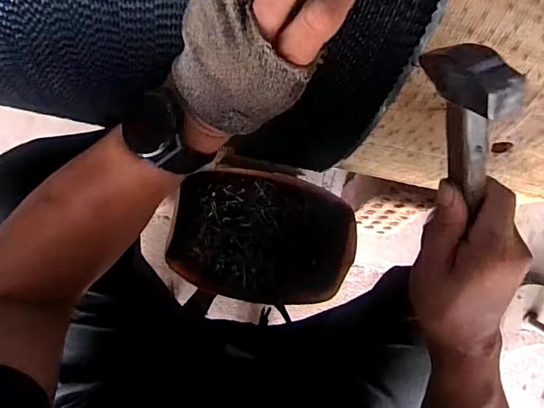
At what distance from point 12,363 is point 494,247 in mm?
331

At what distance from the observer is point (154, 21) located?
1.013 ft

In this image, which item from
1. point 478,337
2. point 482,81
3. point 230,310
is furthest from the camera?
point 230,310

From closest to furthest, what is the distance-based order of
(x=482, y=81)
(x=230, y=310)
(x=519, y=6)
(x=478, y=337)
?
(x=482, y=81) < (x=519, y=6) < (x=478, y=337) < (x=230, y=310)

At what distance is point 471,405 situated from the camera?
0.352m

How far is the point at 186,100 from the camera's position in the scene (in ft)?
0.953

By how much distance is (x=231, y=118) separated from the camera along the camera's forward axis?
282 millimetres

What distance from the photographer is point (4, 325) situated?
0.940 ft

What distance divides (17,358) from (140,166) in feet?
0.496

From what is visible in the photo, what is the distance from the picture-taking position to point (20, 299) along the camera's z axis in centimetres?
29.4

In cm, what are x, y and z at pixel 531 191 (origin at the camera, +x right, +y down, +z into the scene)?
(27.5, -1.3, 46.8)

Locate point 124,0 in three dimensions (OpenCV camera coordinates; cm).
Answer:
(-10.0, -13.8, 29.8)

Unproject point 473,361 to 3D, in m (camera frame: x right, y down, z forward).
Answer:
(0.155, 0.121, 0.339)

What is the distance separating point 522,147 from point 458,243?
140mm

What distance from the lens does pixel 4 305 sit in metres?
0.290

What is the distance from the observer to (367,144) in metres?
0.421

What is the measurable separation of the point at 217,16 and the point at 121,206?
15.0cm

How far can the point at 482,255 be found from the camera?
301 mm

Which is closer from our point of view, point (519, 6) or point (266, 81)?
point (266, 81)

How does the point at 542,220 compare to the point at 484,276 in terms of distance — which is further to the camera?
the point at 542,220

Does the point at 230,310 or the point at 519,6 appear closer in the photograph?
the point at 519,6

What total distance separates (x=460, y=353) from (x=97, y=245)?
28.4 cm

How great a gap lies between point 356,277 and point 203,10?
2.630ft
